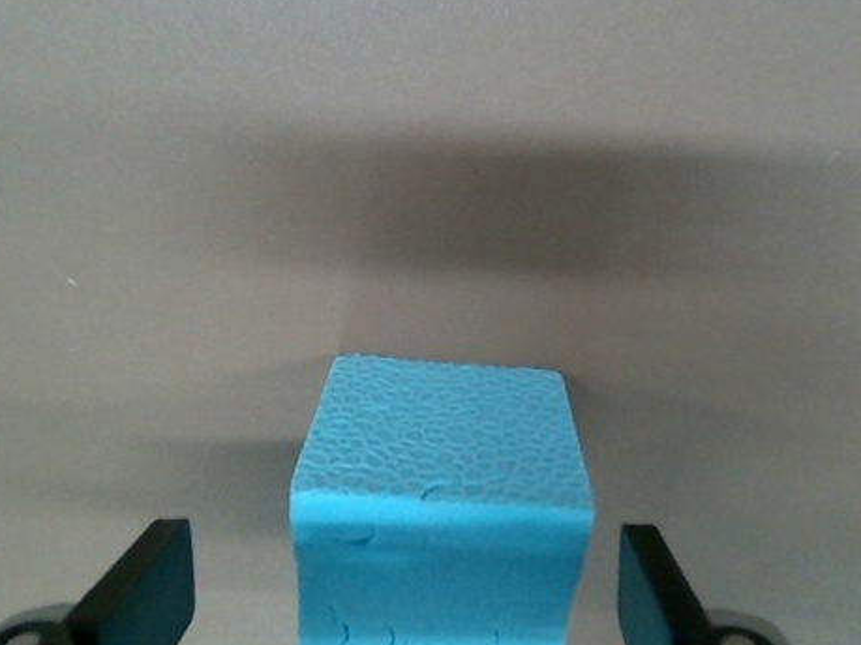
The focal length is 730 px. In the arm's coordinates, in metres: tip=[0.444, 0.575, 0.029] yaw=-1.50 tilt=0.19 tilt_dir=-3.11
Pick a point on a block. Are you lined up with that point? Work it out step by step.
Block: pixel (441, 499)
Spot straight below the gripper: (412, 540)
Error right in the image ≈ 0.008 m
Error up in the image ≈ 0.024 m
Image right, in the arm's axes = (cos(yaw), sin(yaw)) = (cos(-1.50), sin(-1.50)) = (0.071, -0.997)
Image up, in the arm's axes = (-sin(yaw), cos(yaw)) = (0.997, 0.071)
Move = error right · image right + error up · image up = 0.008 · (0.071, -0.997) + 0.024 · (0.997, 0.071) = (0.024, -0.006) m
Target = tip + move = (0.444, 0.575) + (0.024, -0.006) = (0.468, 0.569) m
Length of the move = √(0.024² + (-0.006)²) = 0.025 m
Lined up (within 0.02 m)? 0.025 ≥ 0.02, so no
